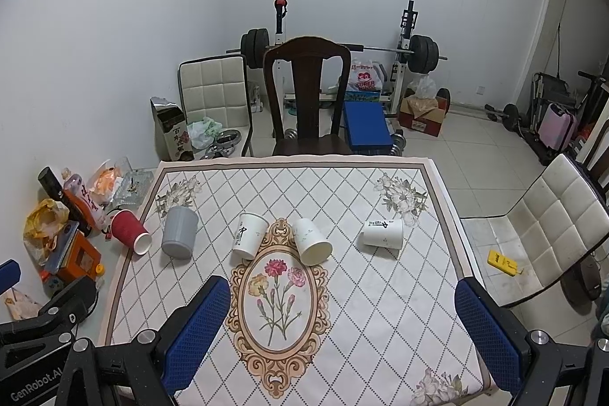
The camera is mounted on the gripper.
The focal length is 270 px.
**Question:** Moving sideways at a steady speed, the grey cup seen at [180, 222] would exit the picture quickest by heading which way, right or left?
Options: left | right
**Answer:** left

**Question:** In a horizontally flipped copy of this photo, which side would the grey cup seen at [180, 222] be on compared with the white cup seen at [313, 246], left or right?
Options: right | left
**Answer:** right

